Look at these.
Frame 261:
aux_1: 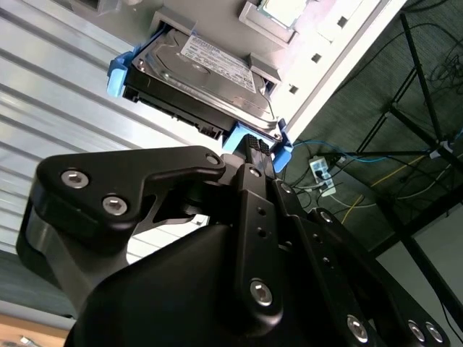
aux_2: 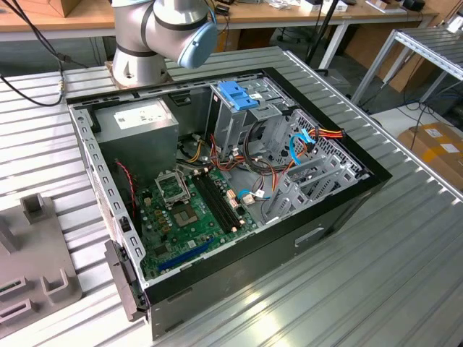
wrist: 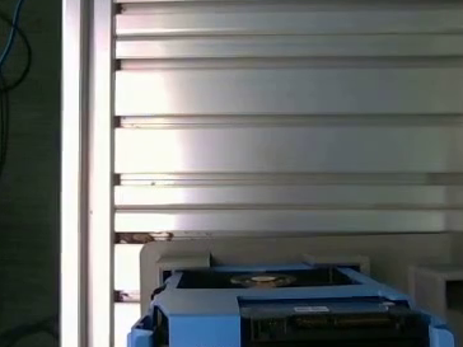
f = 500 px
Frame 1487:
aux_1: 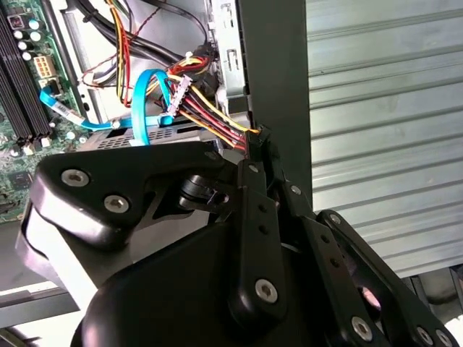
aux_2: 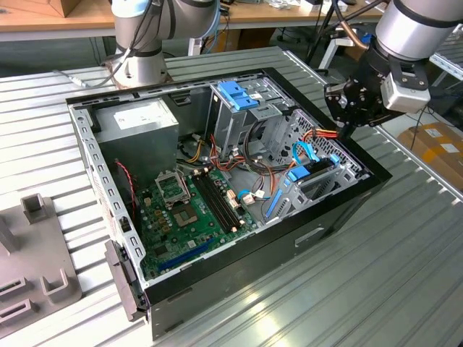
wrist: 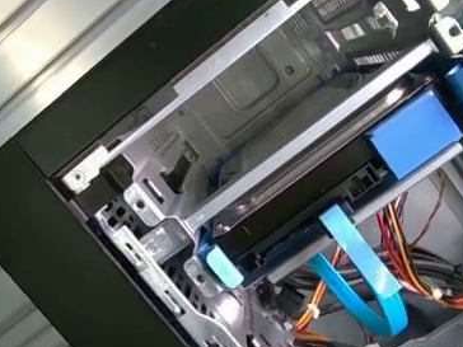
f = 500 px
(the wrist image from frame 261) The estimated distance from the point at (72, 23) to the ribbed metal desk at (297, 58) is one hundred fifty-seven millimetres.
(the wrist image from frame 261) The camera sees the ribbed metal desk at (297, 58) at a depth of three hundred forty-nine millimetres.
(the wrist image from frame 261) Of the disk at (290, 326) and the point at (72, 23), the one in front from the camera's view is the disk at (290, 326).
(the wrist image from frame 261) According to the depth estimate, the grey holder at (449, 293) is three hundred thirty-one millimetres from the camera.
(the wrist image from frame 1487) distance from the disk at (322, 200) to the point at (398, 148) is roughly thirty-two millimetres
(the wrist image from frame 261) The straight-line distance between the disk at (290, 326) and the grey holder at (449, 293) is one hundred eighty-seven millimetres.
